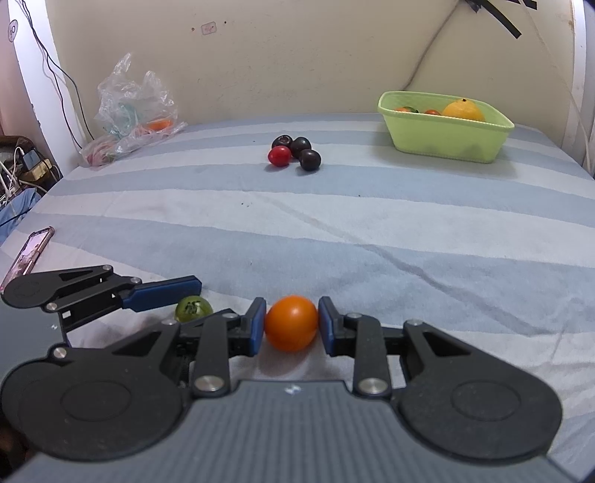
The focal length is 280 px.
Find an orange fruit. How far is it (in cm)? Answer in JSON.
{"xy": [292, 321], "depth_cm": 12.5}
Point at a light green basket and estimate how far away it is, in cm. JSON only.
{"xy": [428, 135], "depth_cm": 26.8}
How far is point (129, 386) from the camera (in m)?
0.049
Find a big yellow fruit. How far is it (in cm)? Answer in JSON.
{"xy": [463, 108], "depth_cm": 27.4}
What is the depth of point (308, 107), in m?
0.508
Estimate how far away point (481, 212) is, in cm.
20.3
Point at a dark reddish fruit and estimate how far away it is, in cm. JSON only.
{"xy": [279, 156], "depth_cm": 30.6}
